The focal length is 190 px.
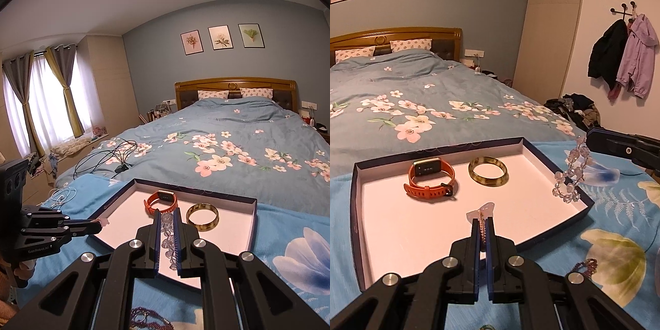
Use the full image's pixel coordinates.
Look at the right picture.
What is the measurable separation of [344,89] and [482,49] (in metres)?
1.888

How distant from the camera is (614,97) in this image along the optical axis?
138.1 cm

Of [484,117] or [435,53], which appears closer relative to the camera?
[484,117]

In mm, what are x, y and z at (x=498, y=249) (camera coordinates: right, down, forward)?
(2, 42, 90)

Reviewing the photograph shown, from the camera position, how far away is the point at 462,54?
2.046 meters

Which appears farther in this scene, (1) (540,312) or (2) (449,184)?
(2) (449,184)

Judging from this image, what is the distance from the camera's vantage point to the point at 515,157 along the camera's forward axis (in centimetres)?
35.8

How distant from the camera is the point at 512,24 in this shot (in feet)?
6.703

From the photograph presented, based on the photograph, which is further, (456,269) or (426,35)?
(426,35)

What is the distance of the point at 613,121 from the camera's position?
146.1 centimetres

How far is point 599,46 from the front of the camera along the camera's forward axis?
4.122 feet

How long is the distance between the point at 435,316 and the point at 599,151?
16.5 cm

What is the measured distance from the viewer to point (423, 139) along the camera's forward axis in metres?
0.467

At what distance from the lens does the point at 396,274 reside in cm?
6.2

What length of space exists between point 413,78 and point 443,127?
33.25 inches

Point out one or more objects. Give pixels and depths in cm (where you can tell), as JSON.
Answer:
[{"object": "pale pendant", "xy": [481, 210]}, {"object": "orange watch", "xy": [430, 180]}, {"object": "purple bead bracelet", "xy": [584, 267]}, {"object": "gold bangle", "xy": [487, 171]}, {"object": "thin pink chain", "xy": [482, 228]}, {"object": "dark-rimmed tray", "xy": [355, 204], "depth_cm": 18.1}]

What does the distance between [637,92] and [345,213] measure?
1.735 metres

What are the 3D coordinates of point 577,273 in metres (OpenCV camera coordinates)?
(0.036, 0.045, 0.066)
